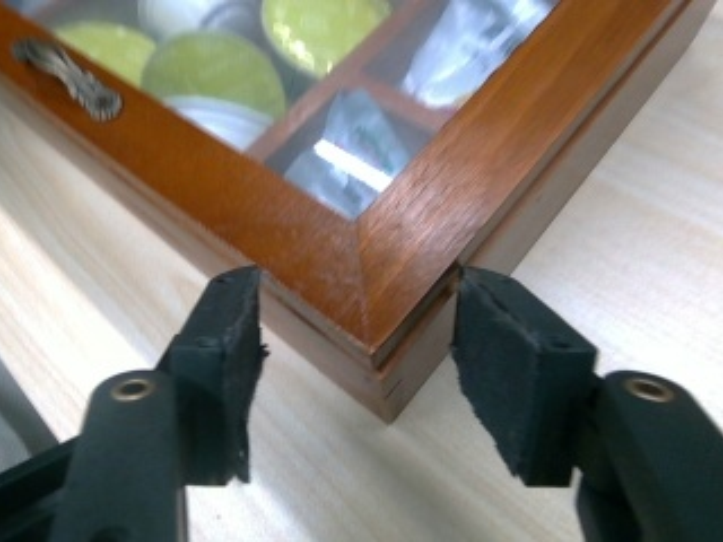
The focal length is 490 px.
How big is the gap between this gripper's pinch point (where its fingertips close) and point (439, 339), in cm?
2.7

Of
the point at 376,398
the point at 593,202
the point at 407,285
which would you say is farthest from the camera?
the point at 593,202

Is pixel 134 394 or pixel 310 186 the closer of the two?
pixel 134 394

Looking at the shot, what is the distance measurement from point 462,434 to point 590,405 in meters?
0.079

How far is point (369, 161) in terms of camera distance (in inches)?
5.22

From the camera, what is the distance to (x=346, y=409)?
15.1 cm

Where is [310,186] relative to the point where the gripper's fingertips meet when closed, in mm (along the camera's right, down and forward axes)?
(-12, -29, 18)

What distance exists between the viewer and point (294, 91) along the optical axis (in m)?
0.146

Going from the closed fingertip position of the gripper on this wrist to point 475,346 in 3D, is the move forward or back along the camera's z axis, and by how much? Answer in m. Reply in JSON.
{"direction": "back", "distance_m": 0.023}

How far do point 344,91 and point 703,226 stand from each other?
12.5 centimetres

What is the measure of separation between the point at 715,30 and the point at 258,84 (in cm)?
18.6

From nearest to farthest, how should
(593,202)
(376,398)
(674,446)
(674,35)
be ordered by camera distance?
(674,446) → (376,398) → (674,35) → (593,202)

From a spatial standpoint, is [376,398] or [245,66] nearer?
[376,398]

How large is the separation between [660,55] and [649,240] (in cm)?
5.7

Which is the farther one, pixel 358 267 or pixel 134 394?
pixel 358 267

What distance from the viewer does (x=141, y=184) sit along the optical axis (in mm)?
121

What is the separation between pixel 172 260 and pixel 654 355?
163 millimetres

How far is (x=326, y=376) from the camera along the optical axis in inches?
6.06

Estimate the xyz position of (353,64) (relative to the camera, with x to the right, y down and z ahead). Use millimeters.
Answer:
(-3, -62, 147)

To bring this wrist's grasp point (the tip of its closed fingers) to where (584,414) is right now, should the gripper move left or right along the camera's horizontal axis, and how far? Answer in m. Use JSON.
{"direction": "right", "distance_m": 0.033}

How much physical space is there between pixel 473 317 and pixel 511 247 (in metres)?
0.041

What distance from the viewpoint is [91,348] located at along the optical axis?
0.169m

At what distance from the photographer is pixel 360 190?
0.131 metres

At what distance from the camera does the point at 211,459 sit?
0.226 feet

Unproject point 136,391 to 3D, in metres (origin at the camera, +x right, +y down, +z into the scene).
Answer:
(-0.031, 0.016, 0.064)

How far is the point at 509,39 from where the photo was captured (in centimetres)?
15.5

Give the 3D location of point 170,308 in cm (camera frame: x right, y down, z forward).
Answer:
(-7.0, 1.4, 17.4)
